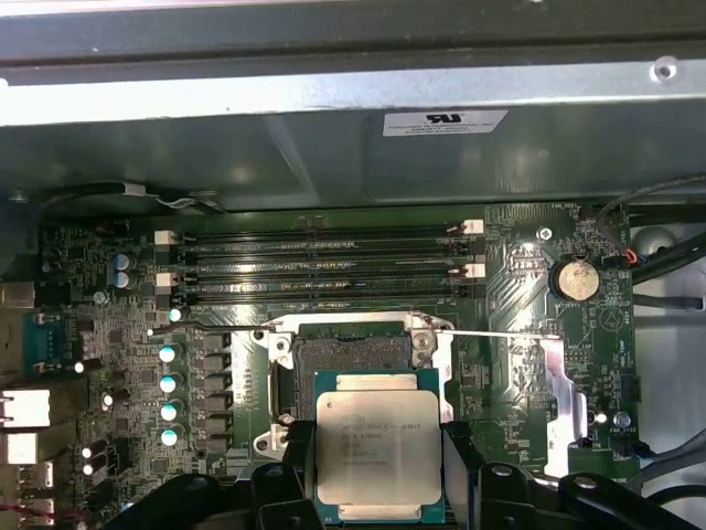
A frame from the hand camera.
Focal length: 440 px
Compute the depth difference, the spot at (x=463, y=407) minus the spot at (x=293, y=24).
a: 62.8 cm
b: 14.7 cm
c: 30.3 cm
b
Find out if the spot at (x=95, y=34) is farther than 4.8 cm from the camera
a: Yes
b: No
a
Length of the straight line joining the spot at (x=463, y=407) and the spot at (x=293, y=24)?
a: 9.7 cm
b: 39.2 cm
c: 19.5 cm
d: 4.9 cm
c
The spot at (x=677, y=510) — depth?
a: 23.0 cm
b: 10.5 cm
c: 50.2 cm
a
